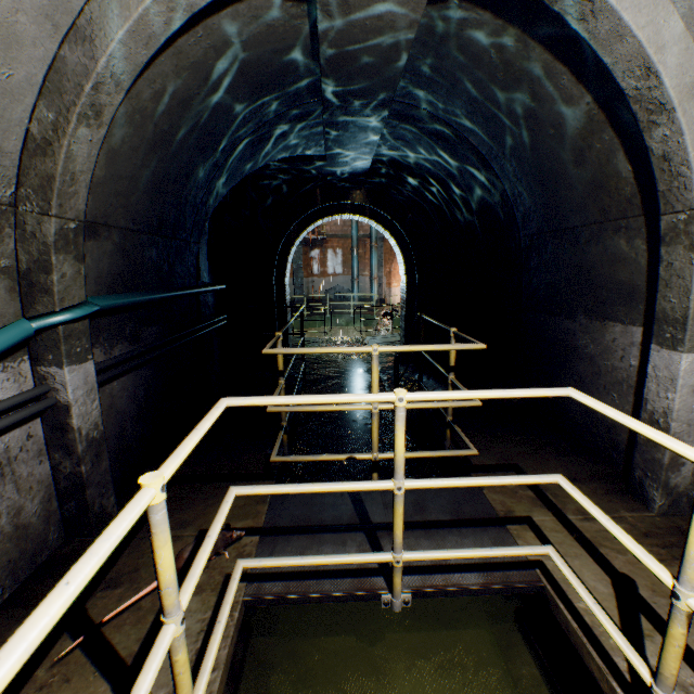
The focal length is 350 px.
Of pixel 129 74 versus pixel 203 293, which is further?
pixel 203 293

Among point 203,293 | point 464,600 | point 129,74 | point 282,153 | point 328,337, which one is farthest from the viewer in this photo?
point 328,337

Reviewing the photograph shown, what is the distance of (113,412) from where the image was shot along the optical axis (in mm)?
3051

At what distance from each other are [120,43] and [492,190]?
4.33 metres

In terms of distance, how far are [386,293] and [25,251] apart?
72.1 feet

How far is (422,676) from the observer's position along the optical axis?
2484mm

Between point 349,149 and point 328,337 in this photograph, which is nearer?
point 349,149

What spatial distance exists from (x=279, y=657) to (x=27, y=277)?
316 cm

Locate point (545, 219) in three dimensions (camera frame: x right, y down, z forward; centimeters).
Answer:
(228, -146, 398)

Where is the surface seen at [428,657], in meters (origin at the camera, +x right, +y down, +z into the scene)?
(0.61, 2.33, 2.60)

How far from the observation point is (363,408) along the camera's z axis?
293 centimetres

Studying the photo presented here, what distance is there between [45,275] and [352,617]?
3.39 m

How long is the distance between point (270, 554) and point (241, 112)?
165 inches

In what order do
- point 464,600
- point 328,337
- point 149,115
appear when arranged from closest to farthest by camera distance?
point 149,115, point 464,600, point 328,337

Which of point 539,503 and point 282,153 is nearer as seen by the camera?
point 539,503

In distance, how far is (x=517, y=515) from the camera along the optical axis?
2.65 m

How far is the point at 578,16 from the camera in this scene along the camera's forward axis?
2.07 metres

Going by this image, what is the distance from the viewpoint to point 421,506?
279 cm

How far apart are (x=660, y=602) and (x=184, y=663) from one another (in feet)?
8.11

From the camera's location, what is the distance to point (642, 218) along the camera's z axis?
2.79 metres

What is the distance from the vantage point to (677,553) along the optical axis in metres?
2.28

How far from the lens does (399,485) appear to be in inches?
72.6

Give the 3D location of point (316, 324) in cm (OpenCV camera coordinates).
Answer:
(-185, -133, 2073)
